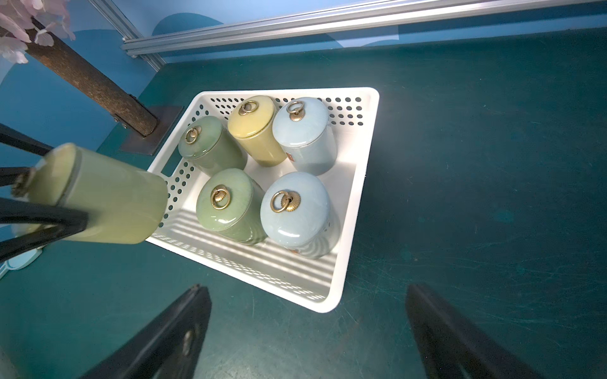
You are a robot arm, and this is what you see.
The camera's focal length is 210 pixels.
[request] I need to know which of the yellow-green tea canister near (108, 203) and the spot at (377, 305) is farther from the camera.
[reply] spot at (377, 305)
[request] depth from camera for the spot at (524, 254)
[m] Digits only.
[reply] 0.23
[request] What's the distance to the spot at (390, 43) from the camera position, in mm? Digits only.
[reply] 433
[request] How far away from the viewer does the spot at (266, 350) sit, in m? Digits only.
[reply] 0.26
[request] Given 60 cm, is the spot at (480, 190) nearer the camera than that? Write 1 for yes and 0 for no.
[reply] 1
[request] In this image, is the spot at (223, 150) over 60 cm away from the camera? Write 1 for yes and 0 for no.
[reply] 0
